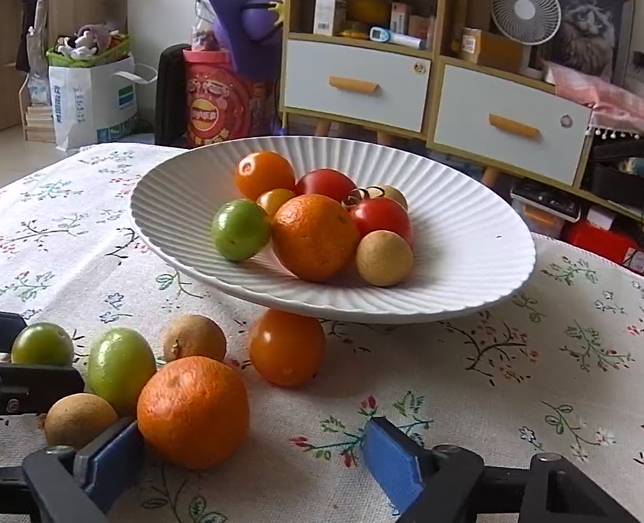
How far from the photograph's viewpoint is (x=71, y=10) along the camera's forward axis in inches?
49.63

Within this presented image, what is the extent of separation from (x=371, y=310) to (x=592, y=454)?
0.365 ft

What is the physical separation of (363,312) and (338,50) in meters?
0.990

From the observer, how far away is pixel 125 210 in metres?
0.280

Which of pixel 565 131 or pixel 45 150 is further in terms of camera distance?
pixel 45 150

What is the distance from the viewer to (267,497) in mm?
124

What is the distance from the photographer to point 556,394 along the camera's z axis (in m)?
0.179

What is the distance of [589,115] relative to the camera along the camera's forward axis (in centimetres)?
84.8

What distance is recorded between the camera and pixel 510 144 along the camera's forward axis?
0.953 meters

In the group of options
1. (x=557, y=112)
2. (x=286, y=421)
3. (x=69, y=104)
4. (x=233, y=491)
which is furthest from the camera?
(x=69, y=104)

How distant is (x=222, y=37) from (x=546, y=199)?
0.897 meters

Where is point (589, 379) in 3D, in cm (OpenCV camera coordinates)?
(13.2, 5.1, 19.1)

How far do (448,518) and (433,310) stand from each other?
0.091 m

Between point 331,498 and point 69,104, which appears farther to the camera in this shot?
point 69,104

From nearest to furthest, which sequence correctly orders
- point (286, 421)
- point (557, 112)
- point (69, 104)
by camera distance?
point (286, 421)
point (557, 112)
point (69, 104)

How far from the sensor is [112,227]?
10.21 inches

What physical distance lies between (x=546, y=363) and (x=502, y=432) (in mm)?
60

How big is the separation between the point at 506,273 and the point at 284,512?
5.22 inches

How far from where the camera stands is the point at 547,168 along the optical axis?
3.088 feet

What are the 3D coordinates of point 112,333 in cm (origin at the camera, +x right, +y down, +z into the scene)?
(-7.3, 2.4, 14.9)

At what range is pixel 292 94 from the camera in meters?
1.077

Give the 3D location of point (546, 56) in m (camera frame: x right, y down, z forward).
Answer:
(0.583, -0.530, 0.994)

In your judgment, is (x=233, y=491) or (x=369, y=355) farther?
(x=369, y=355)
